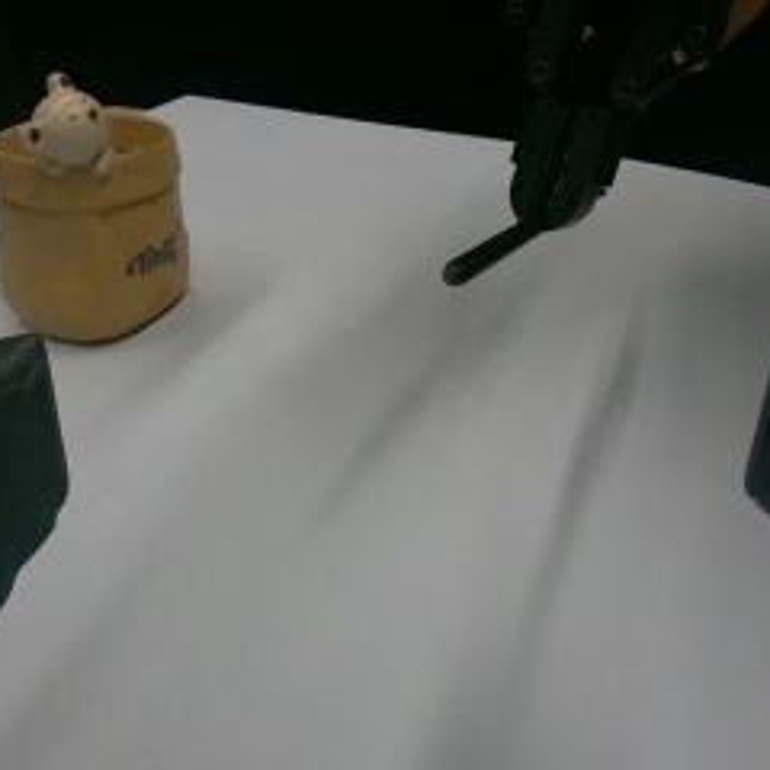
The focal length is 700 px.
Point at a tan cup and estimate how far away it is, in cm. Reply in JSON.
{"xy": [88, 229], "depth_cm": 27.5}
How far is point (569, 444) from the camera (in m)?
0.261
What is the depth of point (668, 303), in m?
0.354
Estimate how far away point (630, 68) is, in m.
0.215
